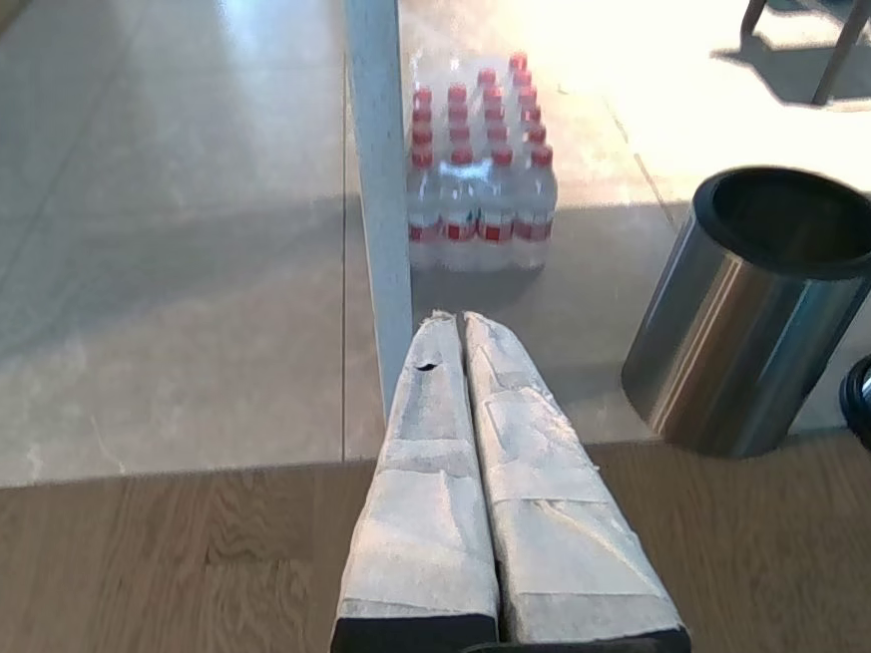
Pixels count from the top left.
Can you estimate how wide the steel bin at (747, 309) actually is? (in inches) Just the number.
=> 8.4
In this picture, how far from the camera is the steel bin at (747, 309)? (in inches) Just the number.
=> 27.9
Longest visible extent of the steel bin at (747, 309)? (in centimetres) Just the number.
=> 37.7
